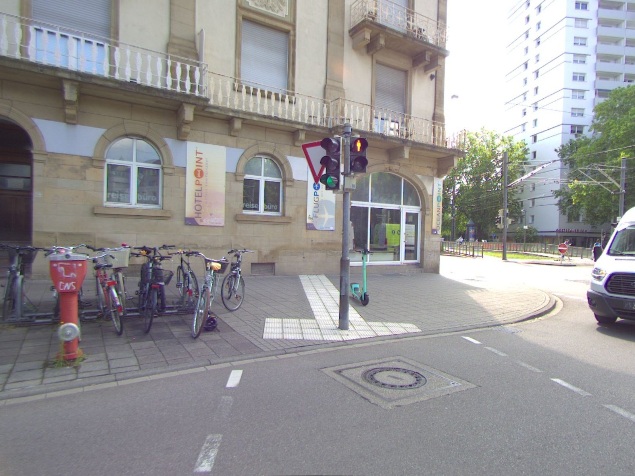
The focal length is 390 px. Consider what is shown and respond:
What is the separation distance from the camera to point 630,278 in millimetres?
7047

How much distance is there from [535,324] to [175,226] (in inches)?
348

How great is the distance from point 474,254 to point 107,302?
1219 inches

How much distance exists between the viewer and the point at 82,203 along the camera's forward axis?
9.49m

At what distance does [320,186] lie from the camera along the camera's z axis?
674cm

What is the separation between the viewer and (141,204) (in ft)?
34.1

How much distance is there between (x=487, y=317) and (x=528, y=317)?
39.3 inches

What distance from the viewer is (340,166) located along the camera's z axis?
664 cm

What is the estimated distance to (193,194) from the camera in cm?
1086

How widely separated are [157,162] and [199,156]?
43.3 inches

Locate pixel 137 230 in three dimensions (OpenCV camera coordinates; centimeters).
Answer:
(-467, -18, 1017)

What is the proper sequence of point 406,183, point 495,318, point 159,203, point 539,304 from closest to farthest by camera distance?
point 495,318
point 539,304
point 159,203
point 406,183

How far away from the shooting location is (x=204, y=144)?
11013 millimetres

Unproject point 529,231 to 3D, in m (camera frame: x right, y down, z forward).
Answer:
(33.30, -0.98, 61.18)

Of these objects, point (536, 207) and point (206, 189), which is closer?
point (206, 189)

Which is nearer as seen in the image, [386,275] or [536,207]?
[386,275]

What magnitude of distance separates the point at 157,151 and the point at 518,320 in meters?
9.49

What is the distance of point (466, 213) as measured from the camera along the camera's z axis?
70504mm

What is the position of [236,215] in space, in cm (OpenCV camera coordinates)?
(-238, -63, 1149)

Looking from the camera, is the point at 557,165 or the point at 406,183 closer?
the point at 406,183

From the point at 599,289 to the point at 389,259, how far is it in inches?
313

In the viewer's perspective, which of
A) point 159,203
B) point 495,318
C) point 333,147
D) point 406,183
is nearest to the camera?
point 333,147

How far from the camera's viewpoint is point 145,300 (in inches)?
237
